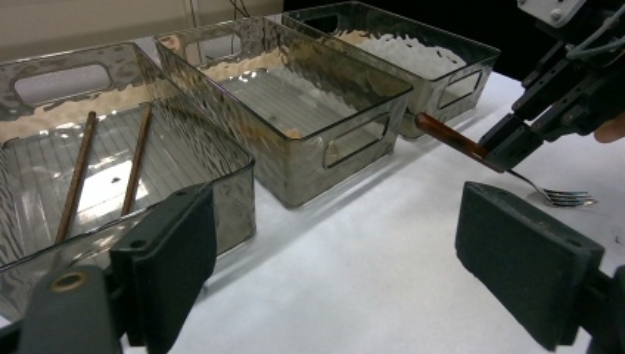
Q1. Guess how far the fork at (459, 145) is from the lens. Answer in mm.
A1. Around 271mm

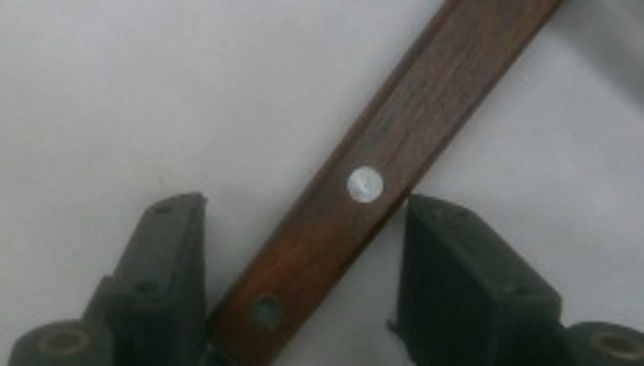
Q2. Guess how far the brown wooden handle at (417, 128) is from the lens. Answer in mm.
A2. Around 102mm

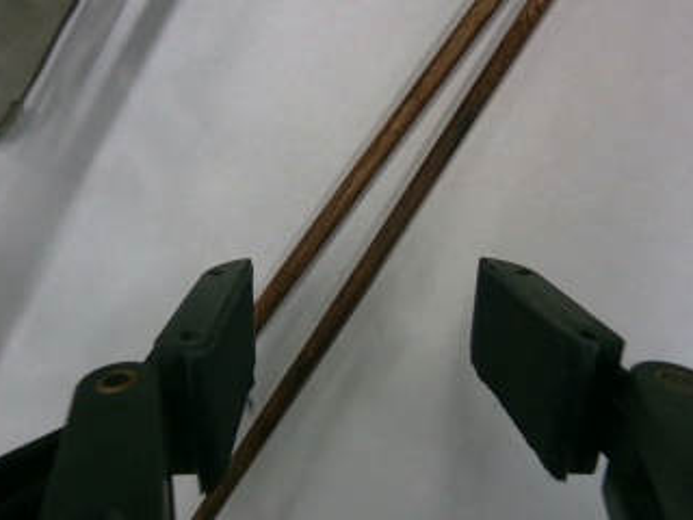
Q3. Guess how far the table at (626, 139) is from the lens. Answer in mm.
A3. Around 136mm

